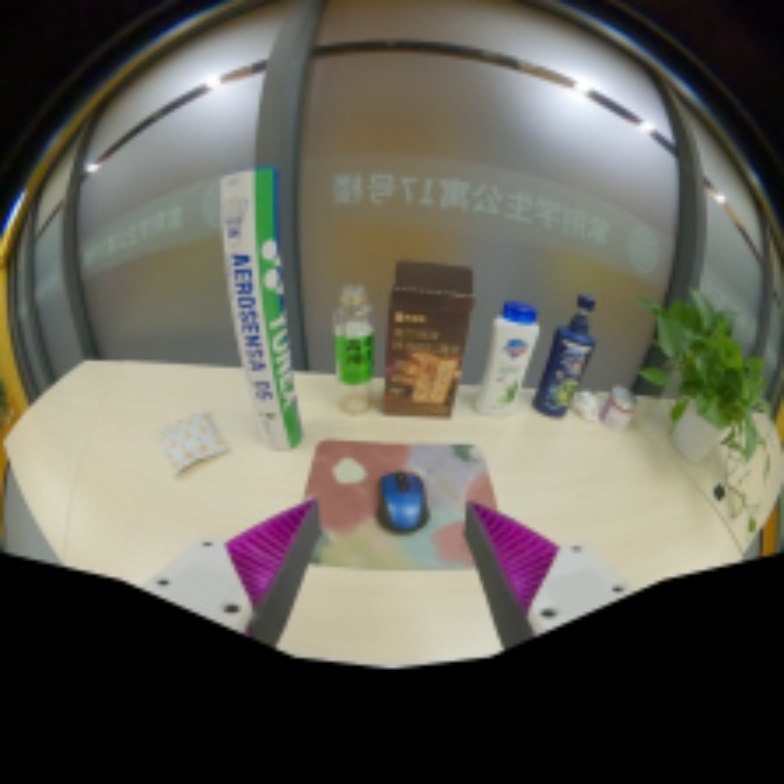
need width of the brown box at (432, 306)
about 10.8 cm
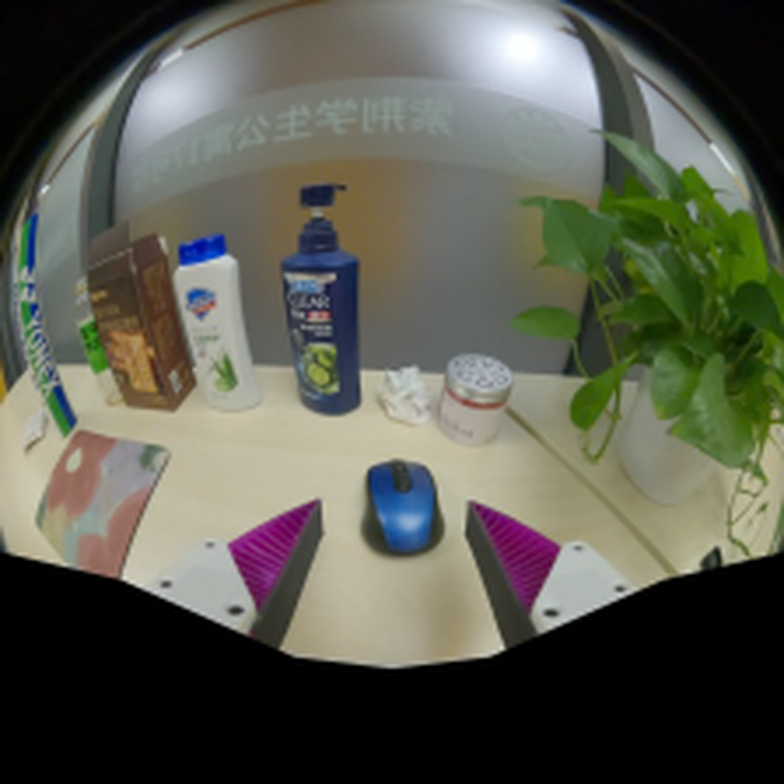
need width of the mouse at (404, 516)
about 5.0 cm
